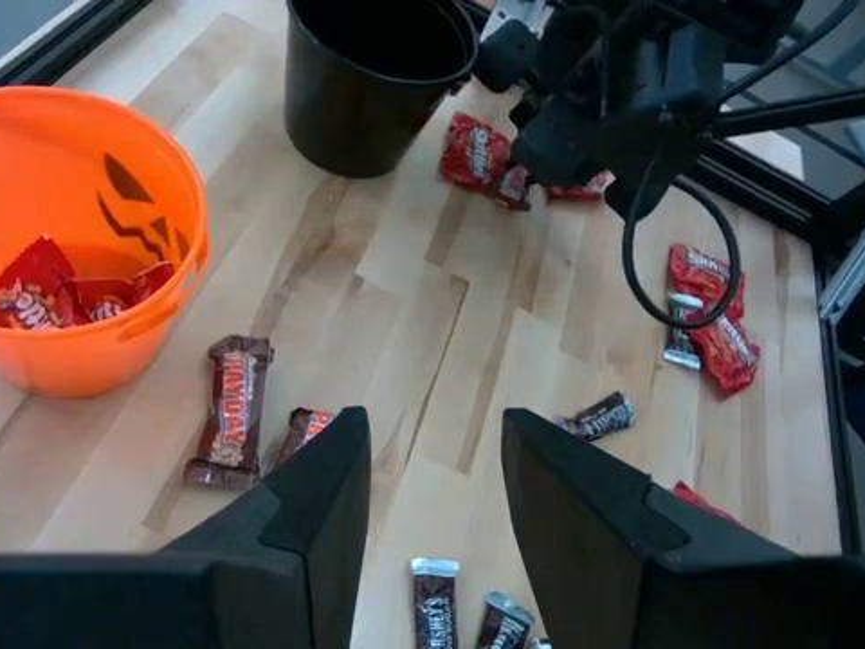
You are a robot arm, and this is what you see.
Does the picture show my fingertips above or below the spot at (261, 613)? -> Above.
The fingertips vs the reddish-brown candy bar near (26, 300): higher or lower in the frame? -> Lower.
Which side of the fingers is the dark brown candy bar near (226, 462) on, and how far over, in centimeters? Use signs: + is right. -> -10.3
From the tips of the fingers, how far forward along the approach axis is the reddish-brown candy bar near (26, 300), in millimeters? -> 231
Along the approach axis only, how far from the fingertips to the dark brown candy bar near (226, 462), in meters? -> 0.194
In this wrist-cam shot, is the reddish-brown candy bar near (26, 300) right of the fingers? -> No.
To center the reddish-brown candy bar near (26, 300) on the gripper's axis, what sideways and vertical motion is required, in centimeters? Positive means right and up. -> -22.4, -4.5
